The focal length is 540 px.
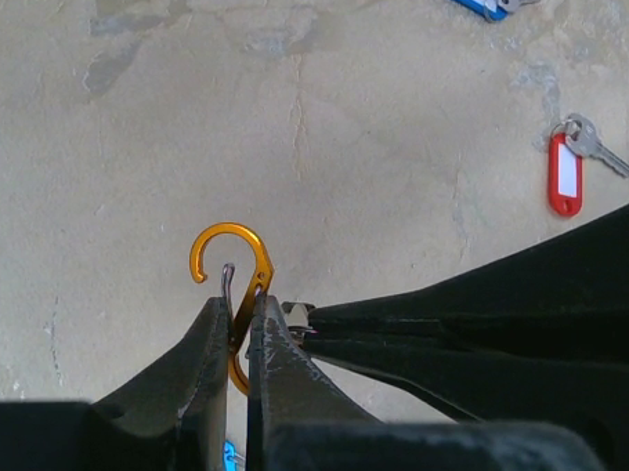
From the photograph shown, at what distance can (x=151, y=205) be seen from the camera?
9.30 inches

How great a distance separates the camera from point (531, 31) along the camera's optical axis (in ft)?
1.04

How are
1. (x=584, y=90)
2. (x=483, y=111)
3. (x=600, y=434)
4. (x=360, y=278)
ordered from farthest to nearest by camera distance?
1. (x=584, y=90)
2. (x=483, y=111)
3. (x=360, y=278)
4. (x=600, y=434)

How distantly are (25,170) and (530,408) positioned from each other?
21.2cm

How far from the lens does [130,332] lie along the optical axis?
22.9cm

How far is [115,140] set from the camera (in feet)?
0.77

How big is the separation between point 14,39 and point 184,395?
0.21m

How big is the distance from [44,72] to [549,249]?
218 millimetres

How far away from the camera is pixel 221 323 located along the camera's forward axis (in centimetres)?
11.8

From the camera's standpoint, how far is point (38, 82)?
224mm

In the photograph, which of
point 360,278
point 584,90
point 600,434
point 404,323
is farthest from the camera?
point 584,90

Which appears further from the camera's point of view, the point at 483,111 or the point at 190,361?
the point at 483,111

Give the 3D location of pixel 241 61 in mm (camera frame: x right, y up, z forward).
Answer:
(-36, 84, 256)

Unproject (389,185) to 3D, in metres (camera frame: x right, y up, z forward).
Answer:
(0.037, 0.025, 0.276)

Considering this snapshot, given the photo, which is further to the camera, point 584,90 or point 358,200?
point 584,90

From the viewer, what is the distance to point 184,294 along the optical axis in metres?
0.24

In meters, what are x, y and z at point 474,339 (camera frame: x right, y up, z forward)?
(0.031, -0.020, 0.107)

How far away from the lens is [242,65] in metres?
0.26

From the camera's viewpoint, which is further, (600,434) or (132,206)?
(132,206)

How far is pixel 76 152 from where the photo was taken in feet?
0.75

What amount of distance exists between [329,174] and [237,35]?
8.2 centimetres

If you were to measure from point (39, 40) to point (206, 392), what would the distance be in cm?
21.0

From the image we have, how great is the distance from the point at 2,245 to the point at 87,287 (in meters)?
0.04
